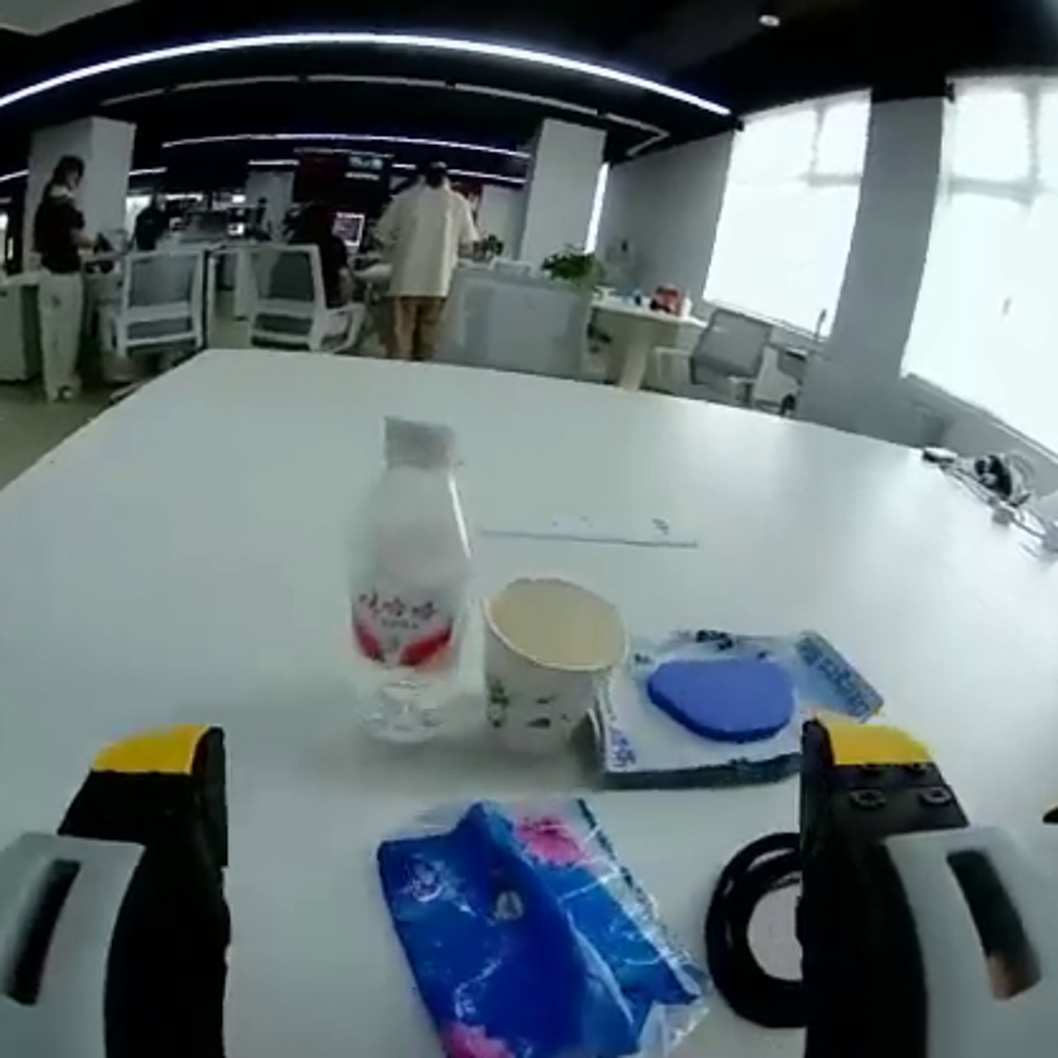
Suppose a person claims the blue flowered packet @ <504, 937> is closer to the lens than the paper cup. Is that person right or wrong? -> right
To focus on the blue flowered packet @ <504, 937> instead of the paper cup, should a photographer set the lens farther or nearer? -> nearer
